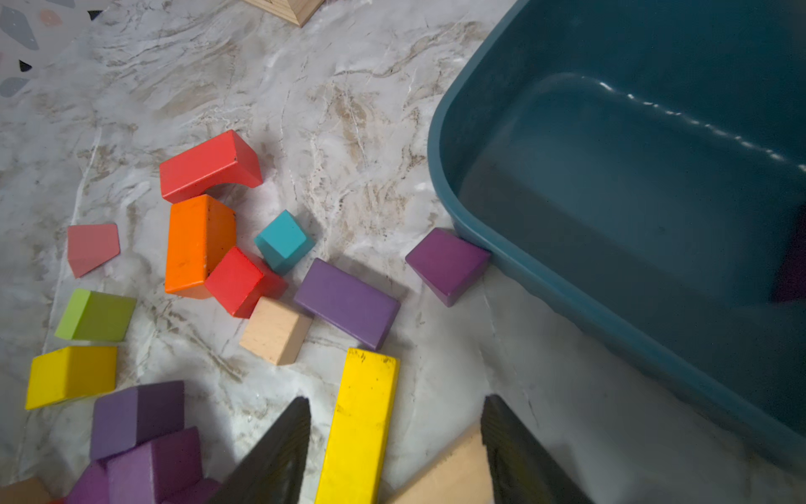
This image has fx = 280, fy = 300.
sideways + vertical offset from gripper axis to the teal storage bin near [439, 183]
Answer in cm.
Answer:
Right: 1.7 cm, then up: 5.7 cm.
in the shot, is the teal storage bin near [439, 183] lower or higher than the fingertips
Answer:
Higher.
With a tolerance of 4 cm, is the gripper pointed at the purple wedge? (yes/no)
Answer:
Yes.
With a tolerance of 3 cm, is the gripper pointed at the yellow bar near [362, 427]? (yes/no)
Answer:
No.
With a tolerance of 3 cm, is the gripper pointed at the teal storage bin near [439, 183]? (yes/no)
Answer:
No.
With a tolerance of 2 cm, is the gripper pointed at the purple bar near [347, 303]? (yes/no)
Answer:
No.
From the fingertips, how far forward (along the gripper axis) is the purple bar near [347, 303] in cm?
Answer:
7.5 cm.
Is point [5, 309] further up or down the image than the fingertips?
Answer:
Up.
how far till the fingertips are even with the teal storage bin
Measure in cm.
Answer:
5.7 cm.
